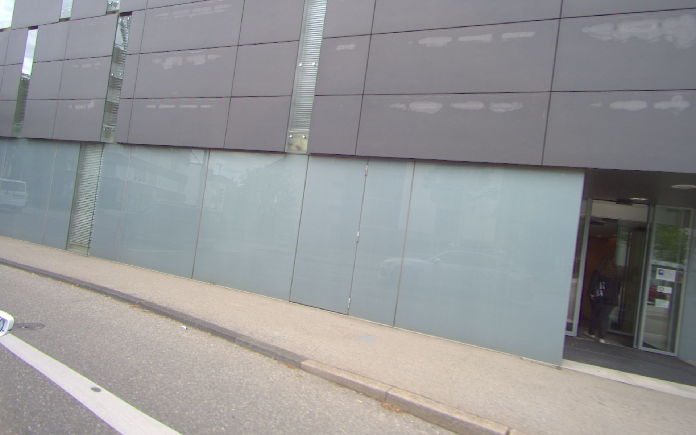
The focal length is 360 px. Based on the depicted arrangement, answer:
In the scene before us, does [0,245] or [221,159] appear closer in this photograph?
[221,159]

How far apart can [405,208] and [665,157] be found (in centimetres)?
355

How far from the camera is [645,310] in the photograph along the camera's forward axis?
22.8 feet

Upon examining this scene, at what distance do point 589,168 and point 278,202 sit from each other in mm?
5249

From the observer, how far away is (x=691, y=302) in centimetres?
673

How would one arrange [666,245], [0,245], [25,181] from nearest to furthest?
[666,245]
[0,245]
[25,181]

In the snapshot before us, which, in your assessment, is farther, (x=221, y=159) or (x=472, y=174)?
(x=221, y=159)

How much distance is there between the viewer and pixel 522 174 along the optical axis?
5.50 m

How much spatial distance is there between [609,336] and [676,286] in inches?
59.7

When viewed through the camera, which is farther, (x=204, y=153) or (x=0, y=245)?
(x=0, y=245)

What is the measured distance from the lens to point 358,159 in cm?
653

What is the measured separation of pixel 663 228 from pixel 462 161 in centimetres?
546

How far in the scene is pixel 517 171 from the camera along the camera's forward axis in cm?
552

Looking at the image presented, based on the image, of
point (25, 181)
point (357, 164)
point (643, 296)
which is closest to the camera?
point (357, 164)

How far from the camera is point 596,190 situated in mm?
7195

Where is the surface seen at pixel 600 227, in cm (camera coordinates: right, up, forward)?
(702, -2, 999)

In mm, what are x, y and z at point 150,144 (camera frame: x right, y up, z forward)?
(-4618, 1854, 8317)

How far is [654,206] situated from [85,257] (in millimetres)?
12920

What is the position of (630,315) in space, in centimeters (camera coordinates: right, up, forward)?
(684, -208, 871)

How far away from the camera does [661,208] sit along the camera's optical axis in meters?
7.06

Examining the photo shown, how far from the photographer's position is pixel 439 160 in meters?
5.82

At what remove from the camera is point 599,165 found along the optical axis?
4.99 meters

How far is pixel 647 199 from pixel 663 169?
2.24m
